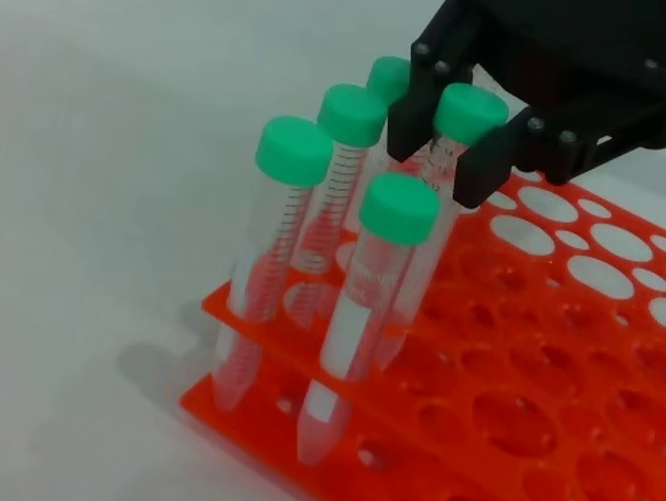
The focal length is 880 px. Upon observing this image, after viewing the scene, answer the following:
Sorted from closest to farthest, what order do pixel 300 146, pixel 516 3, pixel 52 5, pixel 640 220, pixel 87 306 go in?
1. pixel 300 146
2. pixel 516 3
3. pixel 87 306
4. pixel 640 220
5. pixel 52 5

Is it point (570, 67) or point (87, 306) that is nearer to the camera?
point (570, 67)

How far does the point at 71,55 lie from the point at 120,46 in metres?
0.033

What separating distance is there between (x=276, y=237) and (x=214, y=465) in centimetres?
8.5

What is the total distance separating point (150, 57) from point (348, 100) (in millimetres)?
266

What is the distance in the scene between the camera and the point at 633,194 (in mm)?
544

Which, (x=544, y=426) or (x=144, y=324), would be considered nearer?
(x=544, y=426)

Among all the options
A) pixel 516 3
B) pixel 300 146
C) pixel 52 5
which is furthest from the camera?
pixel 52 5

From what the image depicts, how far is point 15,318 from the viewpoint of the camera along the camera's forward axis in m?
0.321

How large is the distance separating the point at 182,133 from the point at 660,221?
0.285m

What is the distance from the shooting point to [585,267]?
0.423 meters

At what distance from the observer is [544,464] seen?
0.850 ft

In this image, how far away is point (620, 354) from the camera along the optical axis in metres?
0.328

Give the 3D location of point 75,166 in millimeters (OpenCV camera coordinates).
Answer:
(-117, -38, 404)

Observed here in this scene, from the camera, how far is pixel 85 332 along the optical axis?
0.325 m

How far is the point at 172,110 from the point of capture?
467 millimetres

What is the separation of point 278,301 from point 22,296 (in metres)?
0.109

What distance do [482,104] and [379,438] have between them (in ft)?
0.403

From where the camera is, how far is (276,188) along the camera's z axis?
9.79 inches

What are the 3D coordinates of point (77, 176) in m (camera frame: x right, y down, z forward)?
(-0.114, -0.033, 0.398)

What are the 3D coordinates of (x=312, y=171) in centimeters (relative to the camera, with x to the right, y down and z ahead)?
(-0.6, -2.2, 24.4)

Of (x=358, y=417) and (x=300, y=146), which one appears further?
(x=358, y=417)

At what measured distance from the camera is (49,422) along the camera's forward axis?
0.288 meters
